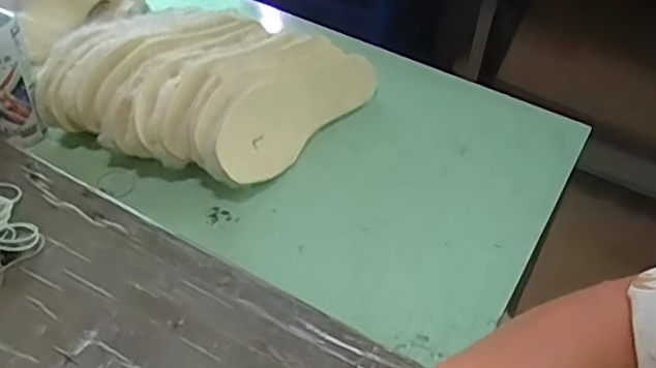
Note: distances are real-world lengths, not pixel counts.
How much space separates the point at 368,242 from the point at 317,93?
0.723 feet

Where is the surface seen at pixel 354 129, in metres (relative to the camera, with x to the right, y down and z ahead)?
(0.033, -0.069, 0.793)

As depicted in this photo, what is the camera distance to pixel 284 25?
3.310 ft

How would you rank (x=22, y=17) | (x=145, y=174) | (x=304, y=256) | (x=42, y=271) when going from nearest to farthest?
(x=42, y=271) → (x=304, y=256) → (x=145, y=174) → (x=22, y=17)

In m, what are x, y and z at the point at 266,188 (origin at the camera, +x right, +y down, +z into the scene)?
(-0.069, 0.005, 0.704)

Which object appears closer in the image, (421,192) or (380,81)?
(421,192)

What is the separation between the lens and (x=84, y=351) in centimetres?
50.0

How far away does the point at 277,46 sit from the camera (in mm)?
755

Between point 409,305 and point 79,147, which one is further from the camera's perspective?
point 79,147

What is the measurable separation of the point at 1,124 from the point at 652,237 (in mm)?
1629

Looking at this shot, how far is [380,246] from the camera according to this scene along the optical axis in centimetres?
66.7

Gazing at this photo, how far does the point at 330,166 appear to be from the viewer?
732 mm

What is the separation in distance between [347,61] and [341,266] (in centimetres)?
31.5

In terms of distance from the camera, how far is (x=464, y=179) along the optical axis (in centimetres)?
75.1

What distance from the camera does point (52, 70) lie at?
0.708 meters

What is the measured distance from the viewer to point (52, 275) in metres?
0.550

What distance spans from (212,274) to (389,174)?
27.4 centimetres

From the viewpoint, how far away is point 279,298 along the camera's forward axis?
0.539 m

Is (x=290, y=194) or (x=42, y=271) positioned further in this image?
(x=290, y=194)

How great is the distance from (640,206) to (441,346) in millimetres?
1289

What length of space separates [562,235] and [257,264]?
1.348 meters

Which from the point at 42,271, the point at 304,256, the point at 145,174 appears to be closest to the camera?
the point at 42,271

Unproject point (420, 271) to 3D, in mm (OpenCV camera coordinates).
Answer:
(94, 89, 636)
